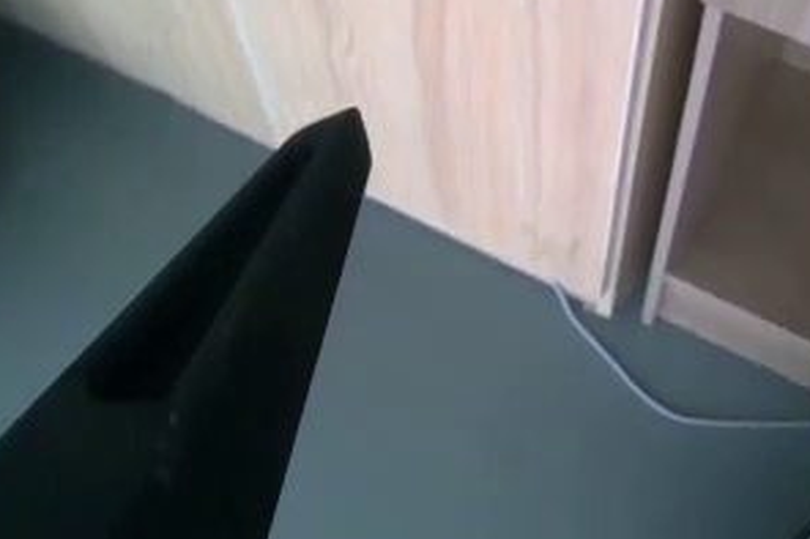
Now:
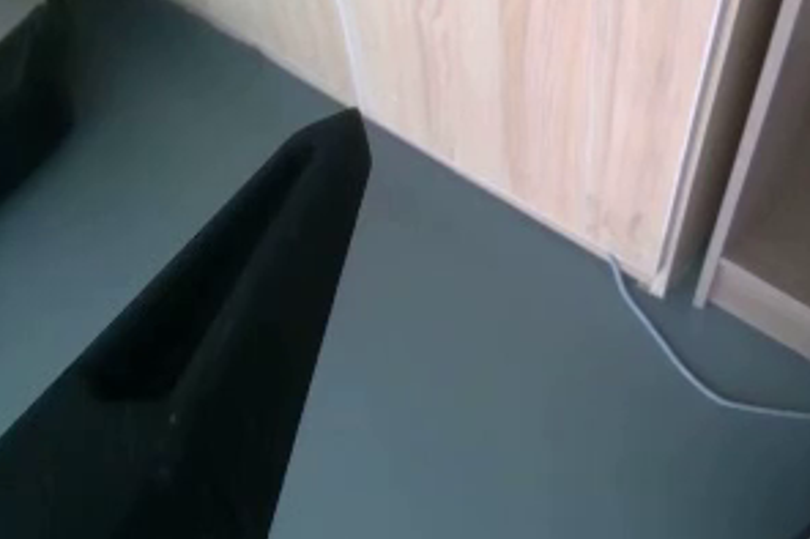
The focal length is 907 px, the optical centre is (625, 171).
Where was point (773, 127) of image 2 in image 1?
[705, 141]
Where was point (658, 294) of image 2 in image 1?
[605, 315]
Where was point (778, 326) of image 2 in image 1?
[729, 337]
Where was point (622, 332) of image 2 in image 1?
[572, 356]
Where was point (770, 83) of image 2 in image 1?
[697, 101]
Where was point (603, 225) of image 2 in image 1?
[542, 251]
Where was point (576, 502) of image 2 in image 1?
[537, 538]
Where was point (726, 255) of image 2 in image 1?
[670, 272]
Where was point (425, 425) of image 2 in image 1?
[375, 475]
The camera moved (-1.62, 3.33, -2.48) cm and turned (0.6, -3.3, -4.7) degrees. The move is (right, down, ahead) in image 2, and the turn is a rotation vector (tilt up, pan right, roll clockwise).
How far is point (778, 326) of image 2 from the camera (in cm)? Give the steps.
Match in image 1: (729, 337)
Lens distortion: small
Corrected for the turn = (729, 337) rotated by (-0.6, 3.3, 4.7) degrees = (768, 358)
Parallax in y = 358 - 326 = 32 px
Pixels from centre = 358 - 171 = 187 px
Depth = (focal length * move down - pixels from centre * move ahead) / parallax = (907 * 3.33 - 187 * (-2.48)) / 32 = (3020.31 - (-463.76)) / 32 = 3484.07 / 32 = 108.9 cm
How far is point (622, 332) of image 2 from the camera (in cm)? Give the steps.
Match in image 1: (572, 356)
Lens distortion: small
Corrected for the turn = (572, 356) rotated by (-0.6, 3.3, 4.7) degrees = (609, 363)
Parallax in y = 363 - 332 = 31 px
Pixels from centre = 363 - 171 = 192 px
Depth = (focal length * move down - pixels from centre * move ahead) / parallax = (907 * 3.33 - 192 * (-2.48)) / 31 = (3020.31 - (-476.16)) / 31 = 3496.47 / 31 = 112.8 cm
